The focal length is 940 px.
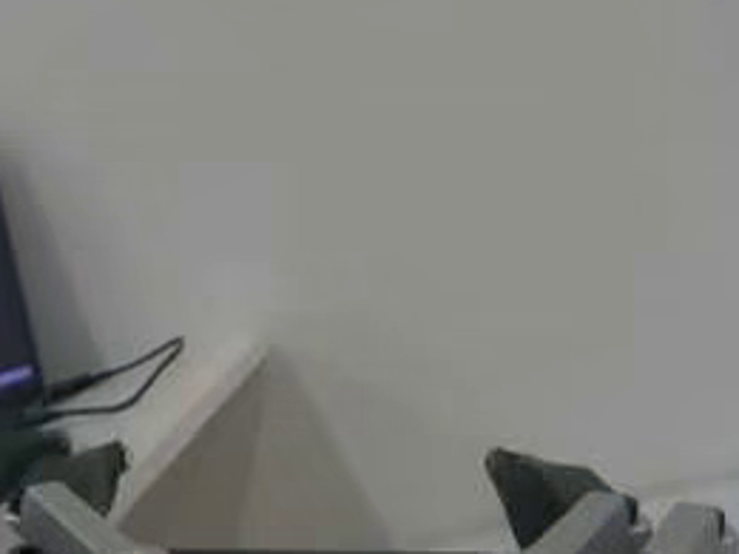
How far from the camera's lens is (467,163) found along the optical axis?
28.14 inches

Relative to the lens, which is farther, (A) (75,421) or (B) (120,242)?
(B) (120,242)

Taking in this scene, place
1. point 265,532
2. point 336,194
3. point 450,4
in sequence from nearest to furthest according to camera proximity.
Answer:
1. point 450,4
2. point 336,194
3. point 265,532

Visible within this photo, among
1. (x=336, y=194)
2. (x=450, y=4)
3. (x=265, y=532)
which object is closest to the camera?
(x=450, y=4)

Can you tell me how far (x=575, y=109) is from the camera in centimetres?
68.9

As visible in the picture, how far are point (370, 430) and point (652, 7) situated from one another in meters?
0.388

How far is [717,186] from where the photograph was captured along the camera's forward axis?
68.0 cm

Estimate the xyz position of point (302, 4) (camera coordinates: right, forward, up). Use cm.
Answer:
(-5.3, 71.3, 21.1)

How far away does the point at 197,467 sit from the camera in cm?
82.8

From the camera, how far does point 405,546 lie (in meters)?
0.800

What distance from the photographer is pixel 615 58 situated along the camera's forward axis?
0.675 meters

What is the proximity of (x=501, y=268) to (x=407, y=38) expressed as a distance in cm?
18.8

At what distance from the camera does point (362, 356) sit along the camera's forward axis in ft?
2.524

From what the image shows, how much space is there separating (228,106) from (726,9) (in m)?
0.370

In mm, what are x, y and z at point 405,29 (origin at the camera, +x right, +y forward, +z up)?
(25, 701, 186)

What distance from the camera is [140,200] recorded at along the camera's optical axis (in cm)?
78.1

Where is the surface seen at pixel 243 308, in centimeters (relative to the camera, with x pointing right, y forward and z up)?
(-10.8, 78.3, -2.6)

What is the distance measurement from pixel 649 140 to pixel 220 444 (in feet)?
1.414

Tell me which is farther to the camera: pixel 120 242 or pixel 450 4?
pixel 120 242

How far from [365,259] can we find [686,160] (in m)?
0.247

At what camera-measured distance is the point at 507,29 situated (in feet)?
2.250

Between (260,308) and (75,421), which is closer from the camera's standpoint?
(75,421)

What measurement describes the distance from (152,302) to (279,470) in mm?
182
